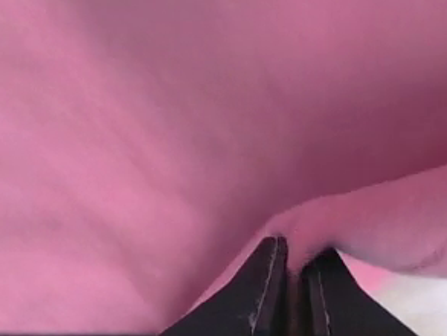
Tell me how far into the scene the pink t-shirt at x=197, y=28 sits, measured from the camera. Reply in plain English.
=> Depth: 15.9 cm.
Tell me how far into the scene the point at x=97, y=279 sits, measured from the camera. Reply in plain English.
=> Depth: 20.6 cm.
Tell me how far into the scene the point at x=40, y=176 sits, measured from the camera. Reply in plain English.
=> Depth: 18.8 cm.
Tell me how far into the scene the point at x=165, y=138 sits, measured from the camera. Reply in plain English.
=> Depth: 17.6 cm.
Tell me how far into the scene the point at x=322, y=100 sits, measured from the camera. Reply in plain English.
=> Depth: 16.4 cm.
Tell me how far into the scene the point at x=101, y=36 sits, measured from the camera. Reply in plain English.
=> Depth: 16.4 cm.
